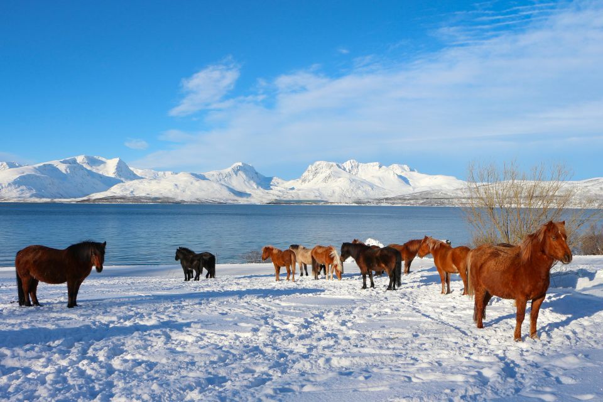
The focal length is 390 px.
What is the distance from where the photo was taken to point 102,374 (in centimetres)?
466

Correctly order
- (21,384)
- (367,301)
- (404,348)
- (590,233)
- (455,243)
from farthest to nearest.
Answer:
1. (455,243)
2. (590,233)
3. (367,301)
4. (404,348)
5. (21,384)

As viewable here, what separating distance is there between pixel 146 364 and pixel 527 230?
18.5m

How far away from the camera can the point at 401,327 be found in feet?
23.4

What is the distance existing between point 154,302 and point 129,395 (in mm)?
5357

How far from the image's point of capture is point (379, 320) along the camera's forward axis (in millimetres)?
7754

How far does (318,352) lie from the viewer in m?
5.68

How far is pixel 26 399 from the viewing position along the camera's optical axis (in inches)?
158

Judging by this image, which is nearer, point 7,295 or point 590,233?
point 7,295

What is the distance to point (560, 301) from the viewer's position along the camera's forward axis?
27.2 feet

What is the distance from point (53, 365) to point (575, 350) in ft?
23.3

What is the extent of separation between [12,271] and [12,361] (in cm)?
2213

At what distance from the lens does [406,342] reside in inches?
245

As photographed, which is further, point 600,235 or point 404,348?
point 600,235

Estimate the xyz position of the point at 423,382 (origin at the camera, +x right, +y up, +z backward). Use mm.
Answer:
(1410, -2091, -4516)

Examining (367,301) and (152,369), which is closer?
(152,369)

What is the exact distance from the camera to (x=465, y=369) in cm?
496

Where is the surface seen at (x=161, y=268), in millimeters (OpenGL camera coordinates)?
(-8995, -4346, -25188)

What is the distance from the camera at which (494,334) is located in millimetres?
6586

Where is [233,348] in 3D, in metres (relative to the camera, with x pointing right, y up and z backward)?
(-1.01, -2.19, -5.80)

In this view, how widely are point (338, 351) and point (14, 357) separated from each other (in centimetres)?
428

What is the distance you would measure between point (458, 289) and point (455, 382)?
8199 mm

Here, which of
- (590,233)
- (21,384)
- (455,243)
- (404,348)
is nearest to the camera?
(21,384)
